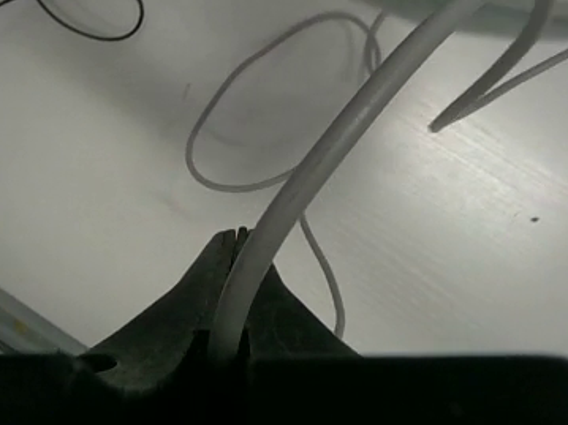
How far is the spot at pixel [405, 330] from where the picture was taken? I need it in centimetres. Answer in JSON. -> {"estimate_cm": 44}
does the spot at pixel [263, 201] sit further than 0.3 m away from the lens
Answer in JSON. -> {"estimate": true}
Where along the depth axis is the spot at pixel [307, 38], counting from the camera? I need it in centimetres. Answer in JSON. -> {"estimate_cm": 44}
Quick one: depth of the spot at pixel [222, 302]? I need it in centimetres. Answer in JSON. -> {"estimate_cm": 10}
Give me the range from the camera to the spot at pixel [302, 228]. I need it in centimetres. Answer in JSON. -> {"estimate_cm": 44}
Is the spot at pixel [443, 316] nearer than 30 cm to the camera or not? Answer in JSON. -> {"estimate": false}
